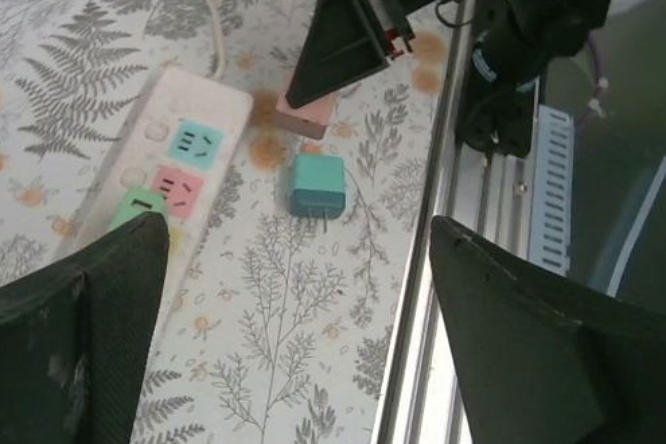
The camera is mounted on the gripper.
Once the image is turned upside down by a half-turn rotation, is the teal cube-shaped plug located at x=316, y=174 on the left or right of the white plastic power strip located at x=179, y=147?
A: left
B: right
A
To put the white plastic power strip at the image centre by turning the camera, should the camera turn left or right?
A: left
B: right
A
